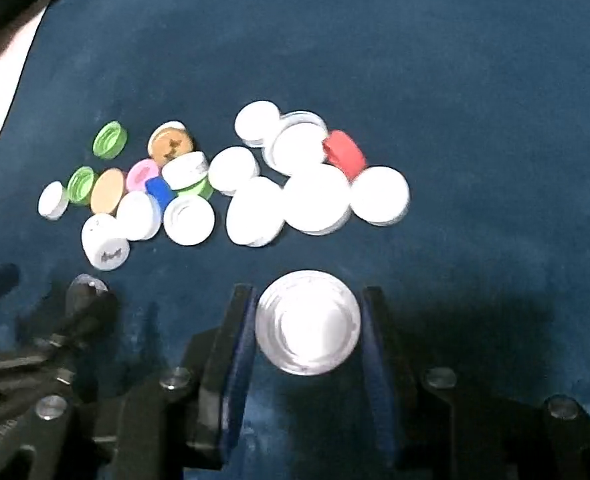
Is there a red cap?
Yes, there is a red cap among the white ones.
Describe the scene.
A cluster of plastic caps, mostly white with some green, orange, pink, blue and red ones, lies on a dark blue cloth-like surface. Below them, a dark gripper has a large round white cap between its two fingers. More dark mechanical parts show at the lower left.
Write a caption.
A gripper holds a round white cap near a cluster of colorful caps on a dark blue surface.
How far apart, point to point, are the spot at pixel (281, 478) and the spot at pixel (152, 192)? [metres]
0.197 m.
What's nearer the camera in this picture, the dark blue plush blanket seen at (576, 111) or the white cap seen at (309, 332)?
The white cap.
